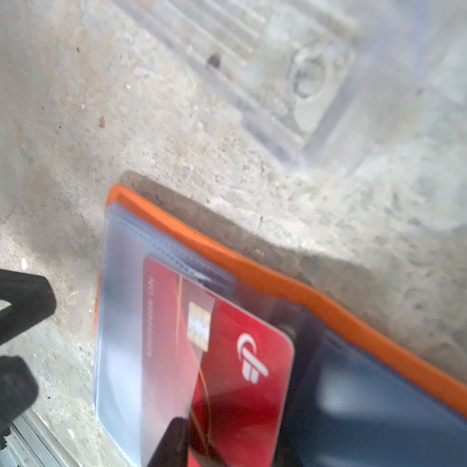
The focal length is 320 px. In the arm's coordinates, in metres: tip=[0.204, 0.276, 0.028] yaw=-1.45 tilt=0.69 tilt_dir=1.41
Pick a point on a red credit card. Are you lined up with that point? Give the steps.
Red credit card: pixel (217, 357)
Spot straight below the gripper: (214, 436)
Error right in the picture ≈ -0.002 m
Error up in the picture ≈ 0.022 m
Picture right, in the arm's axes = (cos(yaw), sin(yaw)) = (cos(-1.45), sin(-1.45)) = (0.121, -0.993)
Picture up, in the arm's axes = (-sin(yaw), cos(yaw)) = (0.993, 0.121)
Move = error right × picture right + error up × picture up = -0.002 × (0.121, -0.993) + 0.022 × (0.993, 0.121) = (0.022, 0.005) m
Target = tip + move = (0.204, 0.276) + (0.022, 0.005) = (0.226, 0.281) m
Distance to move = √(0.022² + 0.005²) = 0.023 m
Lined up (within 0.02 m)? 0.023 ≥ 0.02, so no
